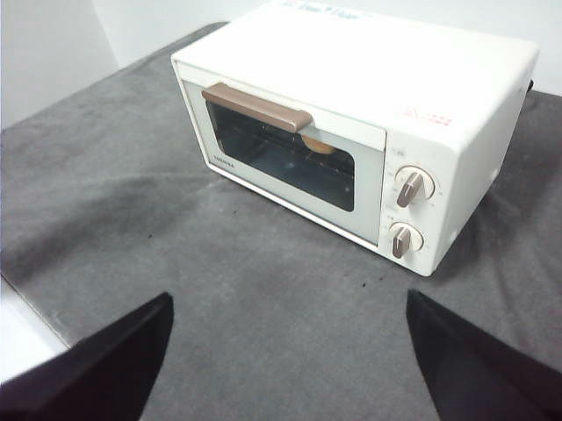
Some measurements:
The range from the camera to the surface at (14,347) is 45.2 cm.
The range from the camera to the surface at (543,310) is 42.6 cm.
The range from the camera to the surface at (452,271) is 47.0 cm.
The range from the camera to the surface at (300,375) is 40.2 cm.
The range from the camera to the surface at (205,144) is 58.4 cm.
